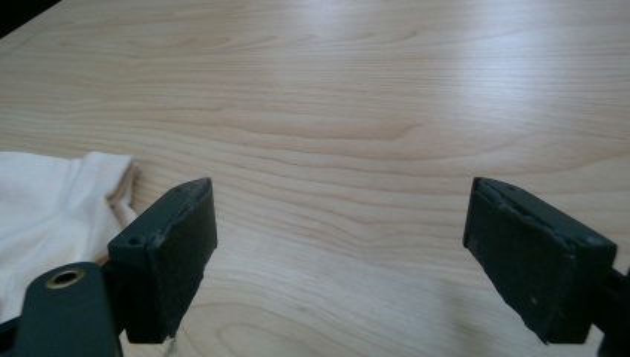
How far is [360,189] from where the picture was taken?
6.29 inches

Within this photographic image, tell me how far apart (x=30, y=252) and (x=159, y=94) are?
0.142 meters

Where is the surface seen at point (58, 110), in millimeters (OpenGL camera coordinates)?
(-229, 60, -286)

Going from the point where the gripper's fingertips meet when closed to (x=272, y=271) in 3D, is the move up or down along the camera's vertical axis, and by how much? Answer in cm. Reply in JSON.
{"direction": "down", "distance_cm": 3.5}

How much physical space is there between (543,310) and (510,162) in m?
0.100

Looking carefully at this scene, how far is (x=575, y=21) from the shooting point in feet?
0.666

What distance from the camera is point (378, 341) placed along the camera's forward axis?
0.117 meters

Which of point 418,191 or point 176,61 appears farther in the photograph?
point 176,61

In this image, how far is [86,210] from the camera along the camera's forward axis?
0.569 feet

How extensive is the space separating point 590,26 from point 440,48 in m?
0.087

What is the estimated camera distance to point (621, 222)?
12.3cm

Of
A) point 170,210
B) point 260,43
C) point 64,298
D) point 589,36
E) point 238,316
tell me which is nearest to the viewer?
point 64,298

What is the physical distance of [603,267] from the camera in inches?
2.37

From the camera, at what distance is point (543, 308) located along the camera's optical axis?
6.7 centimetres

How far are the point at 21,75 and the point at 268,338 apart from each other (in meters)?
0.429

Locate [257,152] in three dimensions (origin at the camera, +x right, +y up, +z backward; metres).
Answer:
(-0.034, 0.015, -0.193)

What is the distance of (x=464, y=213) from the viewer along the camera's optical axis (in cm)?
14.0

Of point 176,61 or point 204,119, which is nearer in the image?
point 204,119

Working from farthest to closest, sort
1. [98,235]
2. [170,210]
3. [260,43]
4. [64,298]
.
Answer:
[260,43] > [98,235] > [170,210] > [64,298]

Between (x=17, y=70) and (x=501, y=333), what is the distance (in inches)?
20.39

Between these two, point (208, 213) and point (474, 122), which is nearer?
point (208, 213)

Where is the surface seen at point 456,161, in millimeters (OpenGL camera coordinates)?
(70, 8, -157)

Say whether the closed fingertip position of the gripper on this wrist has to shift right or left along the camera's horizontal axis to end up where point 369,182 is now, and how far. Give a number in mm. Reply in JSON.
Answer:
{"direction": "right", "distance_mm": 19}

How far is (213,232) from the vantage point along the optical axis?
0.313ft

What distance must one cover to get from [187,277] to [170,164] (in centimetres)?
14.5

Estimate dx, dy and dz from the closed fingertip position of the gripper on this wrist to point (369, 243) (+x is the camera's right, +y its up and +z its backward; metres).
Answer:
(0.015, -0.022, -0.029)

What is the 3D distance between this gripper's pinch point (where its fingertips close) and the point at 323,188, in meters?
0.054
